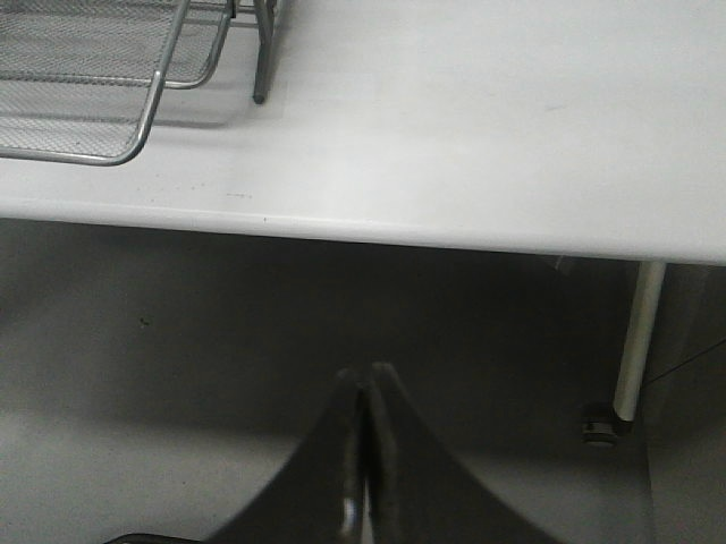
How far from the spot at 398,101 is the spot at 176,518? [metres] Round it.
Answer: About 0.90m apart.
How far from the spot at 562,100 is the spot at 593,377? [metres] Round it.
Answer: About 0.78m apart.
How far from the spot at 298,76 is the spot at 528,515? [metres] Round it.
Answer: About 0.87m apart.
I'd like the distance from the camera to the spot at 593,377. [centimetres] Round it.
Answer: I'd say 109cm.
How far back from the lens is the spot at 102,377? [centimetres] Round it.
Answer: Somewhere near 114cm.
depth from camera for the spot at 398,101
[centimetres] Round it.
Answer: It's about 47cm away.
